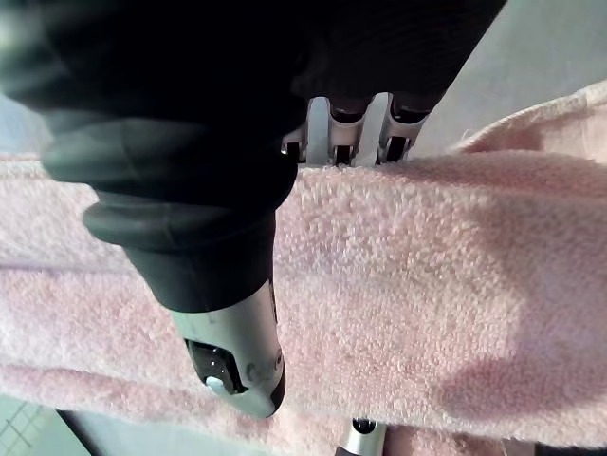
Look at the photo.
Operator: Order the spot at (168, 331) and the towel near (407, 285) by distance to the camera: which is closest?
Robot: towel near (407, 285)
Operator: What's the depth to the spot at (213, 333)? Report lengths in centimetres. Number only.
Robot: 6.6
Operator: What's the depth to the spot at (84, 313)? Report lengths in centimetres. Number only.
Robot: 14.7
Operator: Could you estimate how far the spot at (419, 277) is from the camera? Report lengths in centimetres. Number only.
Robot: 12.0
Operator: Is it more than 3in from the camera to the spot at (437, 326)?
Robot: yes
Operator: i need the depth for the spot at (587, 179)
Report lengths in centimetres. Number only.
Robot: 11.3
